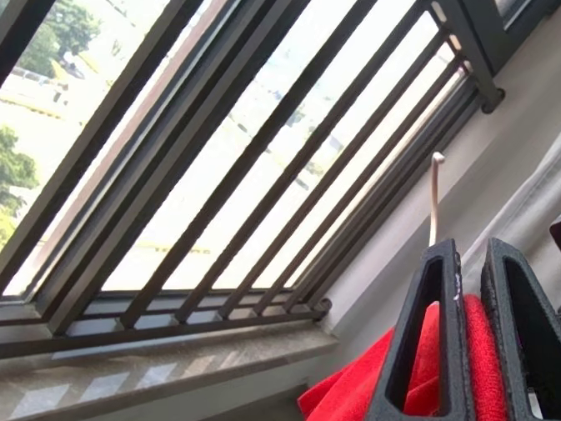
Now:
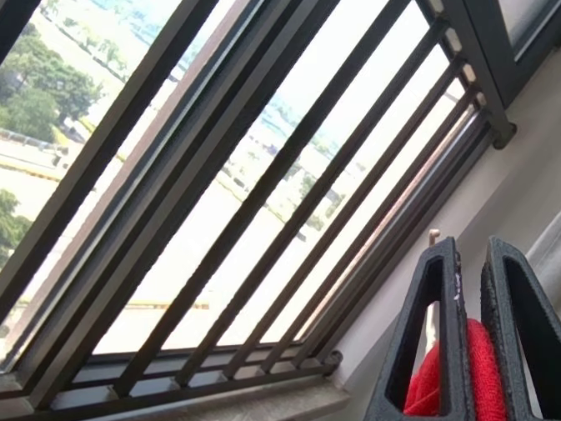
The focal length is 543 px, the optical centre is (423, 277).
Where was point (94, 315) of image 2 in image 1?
[104, 254]
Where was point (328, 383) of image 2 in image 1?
[318, 327]
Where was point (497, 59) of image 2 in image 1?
[484, 29]
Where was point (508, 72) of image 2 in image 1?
[496, 40]
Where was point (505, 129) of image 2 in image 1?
[493, 95]
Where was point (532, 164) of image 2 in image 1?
[517, 129]
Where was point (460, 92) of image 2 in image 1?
[450, 55]
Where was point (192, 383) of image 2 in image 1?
[190, 321]
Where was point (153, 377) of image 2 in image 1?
[155, 313]
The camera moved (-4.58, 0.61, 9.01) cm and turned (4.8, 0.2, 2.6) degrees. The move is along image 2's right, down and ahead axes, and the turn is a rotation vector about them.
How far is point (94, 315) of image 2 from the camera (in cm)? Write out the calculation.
Match in image 1: (104, 254)
Lens distortion: small
With the camera's turn undone = (104, 254) rotated by (-4.8, -0.2, -2.6) degrees = (101, 314)
Disparity in x = 101 - 94 = 7 px, too small to triangulate
Estimated depth ≈ 65.8 cm
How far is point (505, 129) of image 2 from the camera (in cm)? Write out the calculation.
Match in image 1: (493, 95)
Lens distortion: small
With the camera's turn undone = (493, 95) rotated by (-4.8, -0.2, -2.6) degrees = (482, 142)
Disparity in x = 482 - 505 = -23 px
Pixels from centre = 482 - 423 = 59 px
Depth = (focal length * move right - pixels from centre * move ahead) / disparity = (543 * (-4.58) - 59 * 9.01) / (-23) = (-2486.94 - 531.59) / (-23) = -3018.53 / (-23) = 131.2 cm
